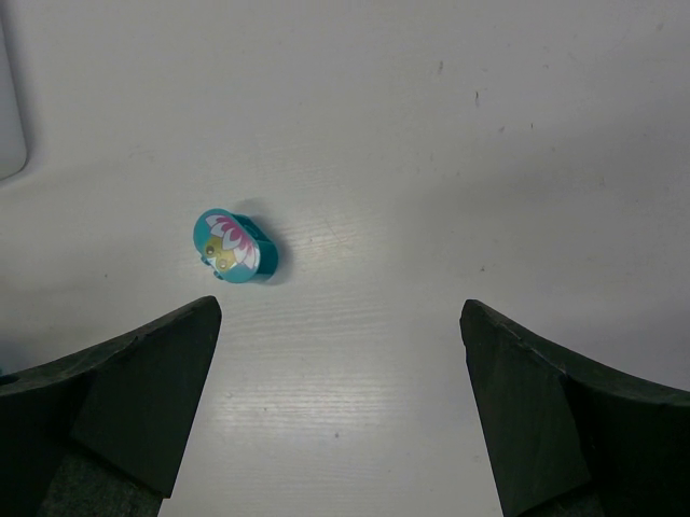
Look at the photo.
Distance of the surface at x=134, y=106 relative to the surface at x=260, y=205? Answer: 15.6 centimetres.
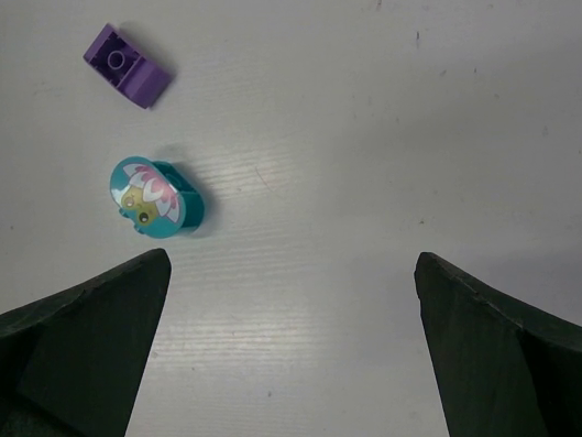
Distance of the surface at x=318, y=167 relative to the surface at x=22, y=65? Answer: 25.2 centimetres.
